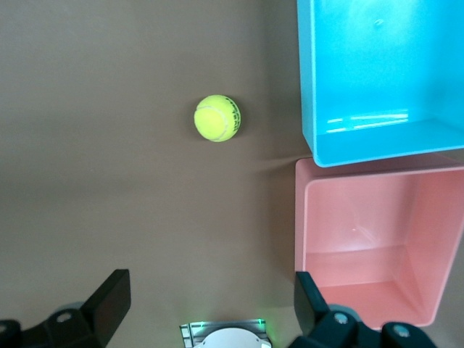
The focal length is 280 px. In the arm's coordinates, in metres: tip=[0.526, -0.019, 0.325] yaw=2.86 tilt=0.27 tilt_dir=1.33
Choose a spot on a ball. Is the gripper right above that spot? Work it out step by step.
Ball: pixel (216, 117)
Spot straight below the gripper: (222, 139)
Error right in the image ≈ -0.006 m
Error up in the image ≈ 0.048 m
Image right, in the arm's axes = (cos(yaw), sin(yaw)) = (cos(2.86), sin(2.86)) = (-0.961, 0.278)
Image up, in the arm's axes = (-sin(yaw), cos(yaw)) = (-0.278, -0.961)
Move = error right × image right + error up × image up = -0.006 × (-0.961, 0.278) + 0.048 × (-0.278, -0.961) = (-0.008, -0.048) m
New position = tip + move = (0.526, -0.019) + (-0.008, -0.048) = (0.518, -0.067) m
Distance to move = √((-0.008)² + (-0.048)²) = 0.049 m
Lined up (within 0.02 m)? 0.049 ≥ 0.02, so no
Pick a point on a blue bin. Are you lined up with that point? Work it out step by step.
Blue bin: pixel (382, 61)
Spot straight below the gripper: (222, 139)
Error right in the image ≈ 0.239 m
Error up in the image ≈ 0.115 m
Image right, in the arm's axes = (cos(yaw), sin(yaw)) = (cos(2.86), sin(2.86)) = (-0.961, 0.278)
Image up, in the arm's axes = (-sin(yaw), cos(yaw)) = (-0.278, -0.961)
Move = error right × image right + error up × image up = 0.239 × (-0.961, 0.278) + 0.115 × (-0.278, -0.961) = (-0.262, -0.044) m
New position = tip + move = (0.526, -0.019) + (-0.262, -0.044) = (0.264, -0.063) m
Distance to move = √((-0.262)² + (-0.044)²) = 0.266 m
Lined up (within 0.02 m)? 0.266 ≥ 0.02, so no
